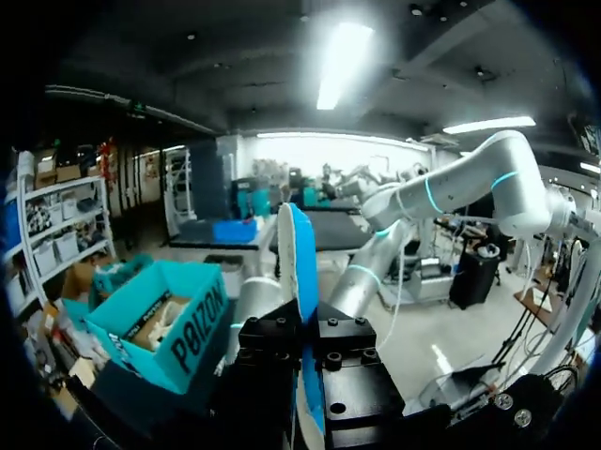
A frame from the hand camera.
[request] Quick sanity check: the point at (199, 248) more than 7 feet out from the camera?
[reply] No
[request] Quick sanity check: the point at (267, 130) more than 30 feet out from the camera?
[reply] No
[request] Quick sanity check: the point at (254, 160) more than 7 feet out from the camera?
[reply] Yes
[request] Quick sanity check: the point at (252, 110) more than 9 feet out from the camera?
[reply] Yes
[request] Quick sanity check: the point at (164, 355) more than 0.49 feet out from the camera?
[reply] Yes
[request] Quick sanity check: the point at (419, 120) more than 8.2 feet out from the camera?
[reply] Yes
